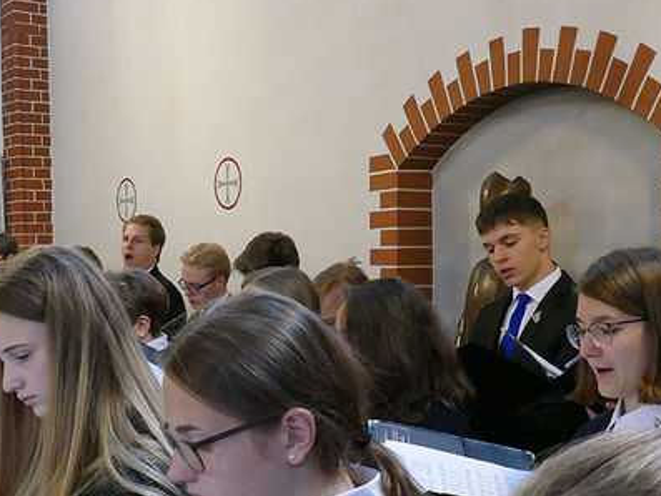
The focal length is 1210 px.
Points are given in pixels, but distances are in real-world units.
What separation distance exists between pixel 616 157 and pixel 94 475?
3979 millimetres

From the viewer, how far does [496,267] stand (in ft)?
15.4

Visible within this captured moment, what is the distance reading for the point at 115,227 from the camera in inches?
363

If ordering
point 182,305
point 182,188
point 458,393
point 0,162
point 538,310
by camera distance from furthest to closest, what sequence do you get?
point 0,162 → point 182,188 → point 182,305 → point 538,310 → point 458,393

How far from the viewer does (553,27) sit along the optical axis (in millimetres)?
5415

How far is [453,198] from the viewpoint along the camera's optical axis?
6352 millimetres

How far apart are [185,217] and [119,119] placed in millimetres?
1247

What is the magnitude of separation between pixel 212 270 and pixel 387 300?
259 cm

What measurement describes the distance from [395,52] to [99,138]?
3.68 m

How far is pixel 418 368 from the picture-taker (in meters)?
3.07

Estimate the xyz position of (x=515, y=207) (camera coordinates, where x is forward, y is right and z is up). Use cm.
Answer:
(467, 70, 15)

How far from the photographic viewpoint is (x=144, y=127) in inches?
347

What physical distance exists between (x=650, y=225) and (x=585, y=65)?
2.43 ft

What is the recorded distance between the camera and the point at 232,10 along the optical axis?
7790 mm

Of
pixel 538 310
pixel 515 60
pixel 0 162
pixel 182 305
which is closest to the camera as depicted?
pixel 538 310

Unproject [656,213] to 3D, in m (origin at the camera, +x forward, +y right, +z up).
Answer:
(5.29, 1.39, 0.14)

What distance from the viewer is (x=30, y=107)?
394 inches

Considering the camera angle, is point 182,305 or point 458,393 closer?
point 458,393

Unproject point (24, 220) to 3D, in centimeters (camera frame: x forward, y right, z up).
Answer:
(989, -252, 23)

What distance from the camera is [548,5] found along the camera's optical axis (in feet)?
17.8

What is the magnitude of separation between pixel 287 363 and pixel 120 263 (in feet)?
25.2

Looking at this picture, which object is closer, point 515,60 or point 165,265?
point 515,60
